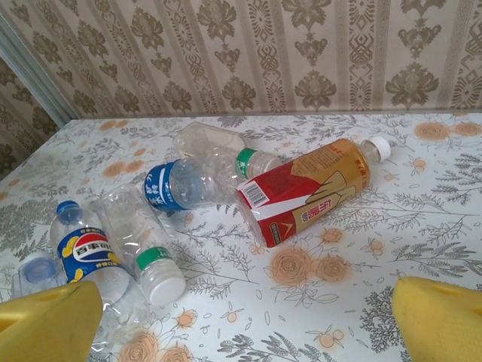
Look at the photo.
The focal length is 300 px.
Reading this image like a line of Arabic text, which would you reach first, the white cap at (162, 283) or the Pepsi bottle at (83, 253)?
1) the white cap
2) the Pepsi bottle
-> 1
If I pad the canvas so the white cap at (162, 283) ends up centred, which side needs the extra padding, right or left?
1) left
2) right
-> 1
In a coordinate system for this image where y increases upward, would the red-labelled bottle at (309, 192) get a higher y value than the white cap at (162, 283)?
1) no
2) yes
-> 2
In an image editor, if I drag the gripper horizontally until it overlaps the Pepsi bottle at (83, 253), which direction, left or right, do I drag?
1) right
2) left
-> 2
